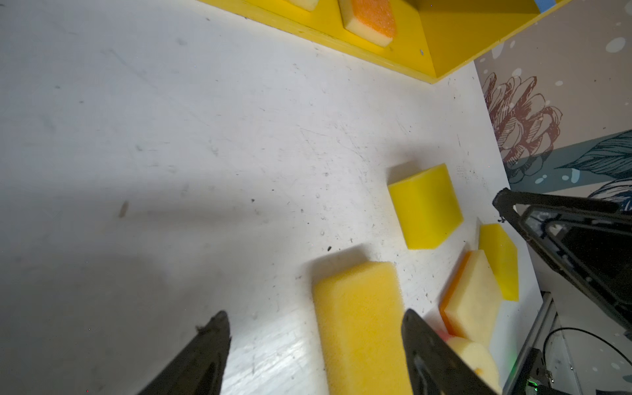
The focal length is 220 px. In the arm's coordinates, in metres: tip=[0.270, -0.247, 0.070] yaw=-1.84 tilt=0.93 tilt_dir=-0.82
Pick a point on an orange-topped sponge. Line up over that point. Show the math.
Orange-topped sponge: pixel (367, 15)
Going straight down, the gripper lands at: (257, 302)
Error right in the image ≈ 0.085 m
Error up in the image ≈ 0.251 m
Image right, in the arm's axes = (cos(yaw), sin(yaw)) = (cos(-1.84), sin(-1.84)) = (-0.266, -0.964)
Image up, in the arm's axes = (-sin(yaw), cos(yaw)) = (0.964, -0.266)
Move = error right × image right + error up × image up = 0.085 × (-0.266, -0.964) + 0.251 × (0.964, -0.266) = (0.219, -0.149) m
Target = tip + move = (0.270, -0.247) + (0.219, -0.149) = (0.489, -0.396) m
Distance to move = √(0.219² + (-0.149)²) = 0.265 m
Lined up before moving (within 0.02 m)? 0.265 ≥ 0.02, so no
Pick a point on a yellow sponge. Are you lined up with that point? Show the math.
Yellow sponge: pixel (422, 195)
Going straight down, the gripper lands at: (257, 302)
Error right in the image ≈ 0.158 m
Error up in the image ≈ 0.083 m
Image right, in the arm's axes = (cos(yaw), sin(yaw)) = (cos(-1.84), sin(-1.84)) = (-0.266, -0.964)
Image up, in the arm's axes = (-sin(yaw), cos(yaw)) = (0.964, -0.266)
Move = error right × image right + error up × image up = 0.158 × (-0.266, -0.964) + 0.083 × (0.964, -0.266) = (0.038, -0.174) m
Target = tip + move = (0.270, -0.247) + (0.038, -0.174) = (0.308, -0.421) m
Distance to move = √(0.038² + (-0.174)²) = 0.178 m
Lined up (within 0.02 m)? 0.178 ≥ 0.02, so no
